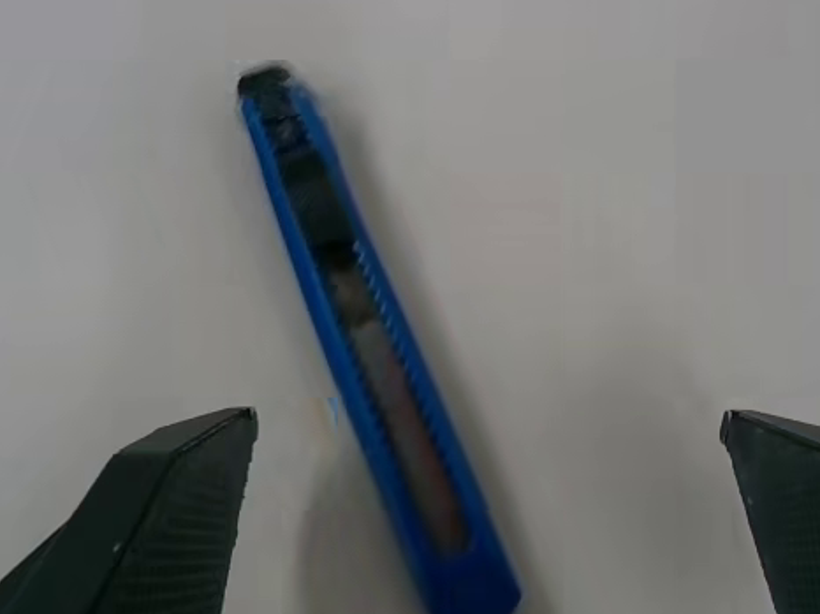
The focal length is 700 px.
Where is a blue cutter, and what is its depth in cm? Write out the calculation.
Location: (373, 347)
Edges: (331, 372), (415, 338)
Apparent size = sqrt((415 - 331)^2 + (372 - 338)^2) = 91 px
Real size ≈ 1.6 cm
Distance = focal length * real size / apparent size = 700 * 1.6 / 91 = 12.3 cm
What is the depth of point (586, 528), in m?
0.111
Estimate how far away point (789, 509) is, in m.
0.084
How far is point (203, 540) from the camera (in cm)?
8.2
